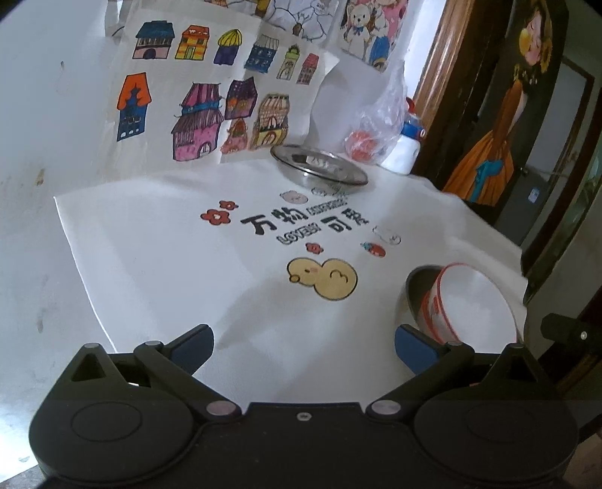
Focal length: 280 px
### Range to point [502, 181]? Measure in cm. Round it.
~115 cm

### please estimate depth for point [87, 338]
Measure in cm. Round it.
~13 cm

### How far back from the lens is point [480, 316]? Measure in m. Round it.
~0.18 m

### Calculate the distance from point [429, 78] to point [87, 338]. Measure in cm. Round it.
~85 cm

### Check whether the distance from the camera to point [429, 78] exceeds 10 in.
yes

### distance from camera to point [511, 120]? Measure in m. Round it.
~0.87 m

